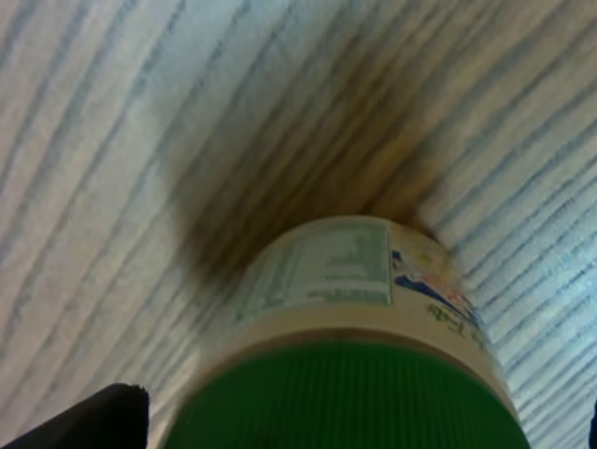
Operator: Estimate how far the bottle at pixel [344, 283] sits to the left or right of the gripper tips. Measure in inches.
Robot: That's 0.2 inches to the left.
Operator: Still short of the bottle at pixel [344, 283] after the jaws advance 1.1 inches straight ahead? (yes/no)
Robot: No.
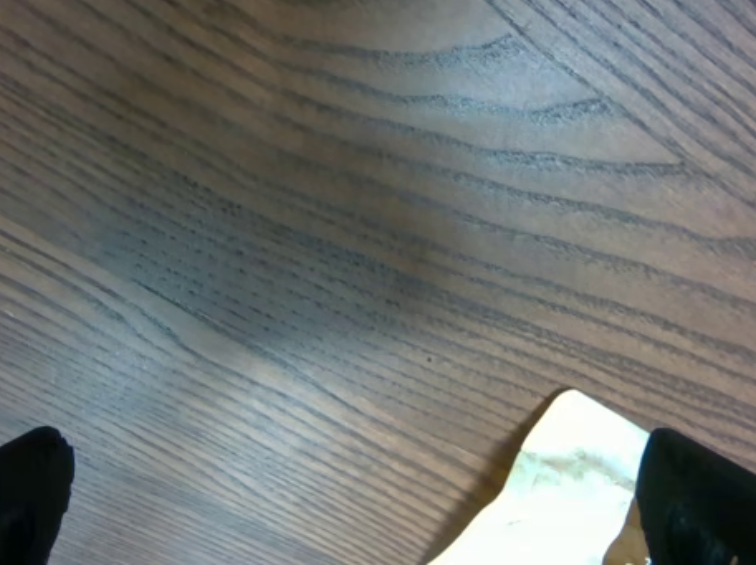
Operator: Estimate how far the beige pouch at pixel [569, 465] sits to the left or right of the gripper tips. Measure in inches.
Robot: That's 3.2 inches to the right.
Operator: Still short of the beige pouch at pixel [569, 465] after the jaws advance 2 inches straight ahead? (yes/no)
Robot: Yes.
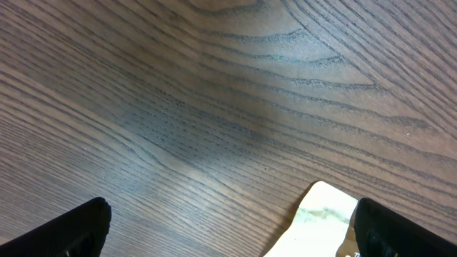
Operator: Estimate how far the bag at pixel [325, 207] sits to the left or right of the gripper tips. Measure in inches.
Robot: That's 3.3 inches to the right.
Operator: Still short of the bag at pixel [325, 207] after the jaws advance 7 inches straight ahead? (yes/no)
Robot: No.
